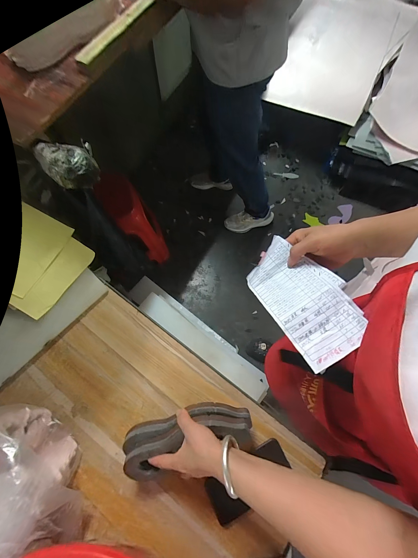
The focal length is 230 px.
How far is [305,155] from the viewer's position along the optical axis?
1538 mm

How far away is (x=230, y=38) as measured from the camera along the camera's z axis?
20.25 inches

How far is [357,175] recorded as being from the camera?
130.4 centimetres

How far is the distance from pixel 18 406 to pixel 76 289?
0.801ft

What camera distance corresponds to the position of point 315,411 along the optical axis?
0.450m

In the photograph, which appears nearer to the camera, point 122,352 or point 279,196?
point 122,352

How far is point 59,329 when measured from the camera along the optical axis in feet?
1.662

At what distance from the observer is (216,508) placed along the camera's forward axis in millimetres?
417

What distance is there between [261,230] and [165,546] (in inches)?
51.08

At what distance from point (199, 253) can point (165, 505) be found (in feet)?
3.411

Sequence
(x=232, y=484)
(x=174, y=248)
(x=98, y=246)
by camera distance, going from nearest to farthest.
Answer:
(x=232, y=484) → (x=98, y=246) → (x=174, y=248)

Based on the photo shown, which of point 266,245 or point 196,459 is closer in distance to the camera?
point 196,459

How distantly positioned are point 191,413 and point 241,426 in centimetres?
8.5

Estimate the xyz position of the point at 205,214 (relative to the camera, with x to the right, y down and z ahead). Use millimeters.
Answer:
(-26, -457, 1603)

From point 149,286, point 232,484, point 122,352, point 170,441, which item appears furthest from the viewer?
point 149,286

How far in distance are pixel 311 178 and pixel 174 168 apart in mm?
889

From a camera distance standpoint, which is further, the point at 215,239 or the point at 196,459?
the point at 215,239

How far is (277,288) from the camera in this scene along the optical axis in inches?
13.75

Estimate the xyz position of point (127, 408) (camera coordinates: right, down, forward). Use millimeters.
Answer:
(-169, 267, 465)

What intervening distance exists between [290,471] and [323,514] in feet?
0.169

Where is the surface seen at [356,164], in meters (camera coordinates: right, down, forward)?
(0.832, -0.649, 1.274)

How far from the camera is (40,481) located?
0.346 m

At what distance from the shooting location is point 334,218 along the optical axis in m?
1.389
